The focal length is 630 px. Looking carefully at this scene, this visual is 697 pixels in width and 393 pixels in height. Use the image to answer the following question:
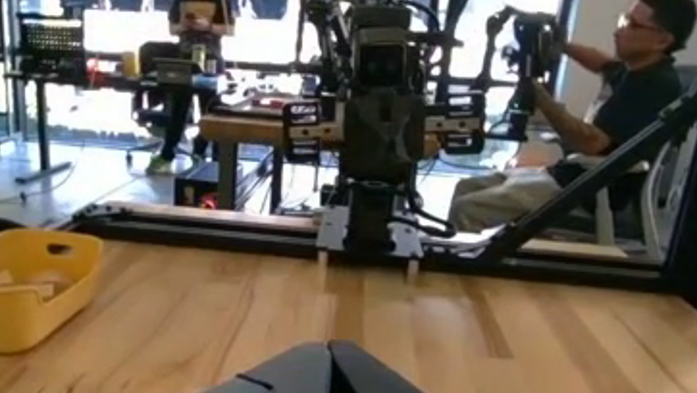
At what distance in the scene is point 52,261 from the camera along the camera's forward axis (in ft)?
1.88

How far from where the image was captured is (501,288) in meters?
0.73

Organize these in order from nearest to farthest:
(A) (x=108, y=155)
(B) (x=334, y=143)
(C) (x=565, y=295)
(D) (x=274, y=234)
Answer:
(B) (x=334, y=143) < (C) (x=565, y=295) < (D) (x=274, y=234) < (A) (x=108, y=155)

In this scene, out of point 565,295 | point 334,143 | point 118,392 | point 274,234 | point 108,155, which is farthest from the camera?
point 108,155

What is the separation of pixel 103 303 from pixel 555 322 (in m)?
0.45

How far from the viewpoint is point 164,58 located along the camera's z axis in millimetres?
4164

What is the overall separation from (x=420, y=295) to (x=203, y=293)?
0.767 feet

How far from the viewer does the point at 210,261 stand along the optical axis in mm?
718

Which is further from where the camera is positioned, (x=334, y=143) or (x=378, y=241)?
(x=378, y=241)

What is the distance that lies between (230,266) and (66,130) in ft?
14.14

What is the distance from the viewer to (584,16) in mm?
4546

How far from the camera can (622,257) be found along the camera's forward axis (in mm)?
843

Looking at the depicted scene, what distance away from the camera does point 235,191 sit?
230.6 cm

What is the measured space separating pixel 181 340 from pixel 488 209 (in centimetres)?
202.5

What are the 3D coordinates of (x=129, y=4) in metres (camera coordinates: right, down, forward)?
(-1.558, -1.358, 4.408)

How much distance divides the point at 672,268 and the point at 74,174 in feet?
13.97

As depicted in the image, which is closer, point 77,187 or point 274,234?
point 274,234

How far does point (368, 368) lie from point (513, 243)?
0.71m

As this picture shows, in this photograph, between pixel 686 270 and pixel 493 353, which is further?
pixel 686 270

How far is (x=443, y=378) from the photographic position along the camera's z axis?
20.00 inches

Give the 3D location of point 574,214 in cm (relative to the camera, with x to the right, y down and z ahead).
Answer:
(41.1, 3.8, 121.4)

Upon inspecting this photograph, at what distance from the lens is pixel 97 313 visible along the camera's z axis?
549mm

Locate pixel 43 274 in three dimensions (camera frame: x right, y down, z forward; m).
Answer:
(-0.293, 0.074, 0.564)
